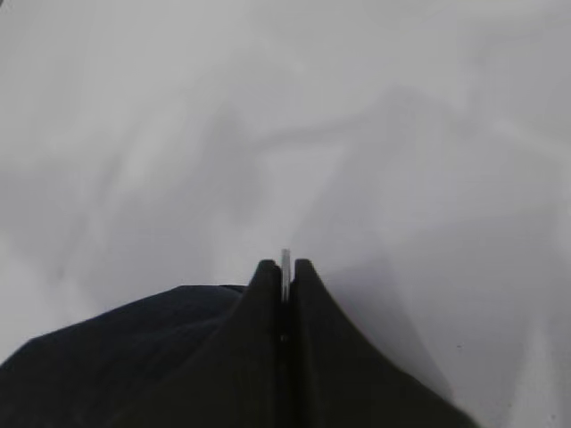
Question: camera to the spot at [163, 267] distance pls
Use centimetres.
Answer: 33.7

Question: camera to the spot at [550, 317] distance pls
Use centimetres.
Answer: 21.4

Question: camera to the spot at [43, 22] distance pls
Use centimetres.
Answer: 53.5

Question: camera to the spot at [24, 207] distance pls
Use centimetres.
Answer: 44.4

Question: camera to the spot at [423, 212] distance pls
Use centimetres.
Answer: 25.8

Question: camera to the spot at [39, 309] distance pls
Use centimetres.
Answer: 38.8

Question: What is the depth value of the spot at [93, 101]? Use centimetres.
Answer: 44.2

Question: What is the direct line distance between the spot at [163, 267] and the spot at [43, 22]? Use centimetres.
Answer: 38.8

